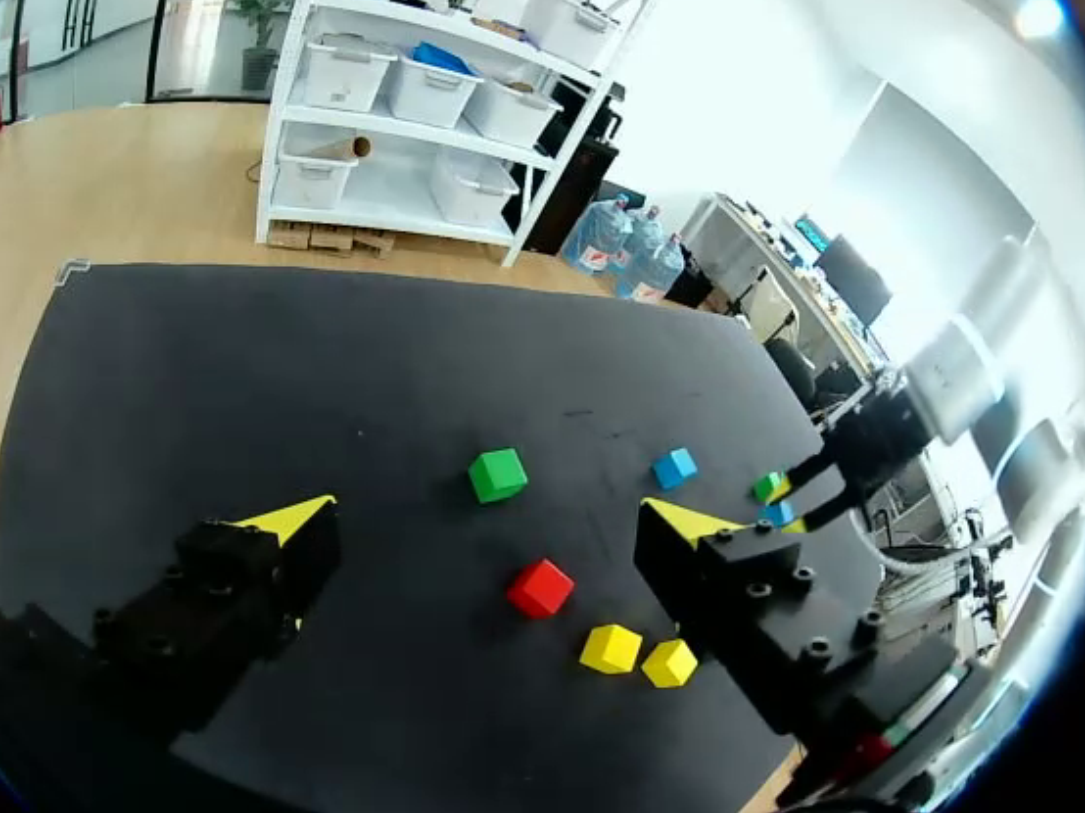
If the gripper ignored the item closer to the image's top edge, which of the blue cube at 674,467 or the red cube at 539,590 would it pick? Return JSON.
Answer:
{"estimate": "the red cube"}
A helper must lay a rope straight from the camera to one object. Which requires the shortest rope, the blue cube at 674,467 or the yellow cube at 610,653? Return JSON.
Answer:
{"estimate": "the yellow cube"}
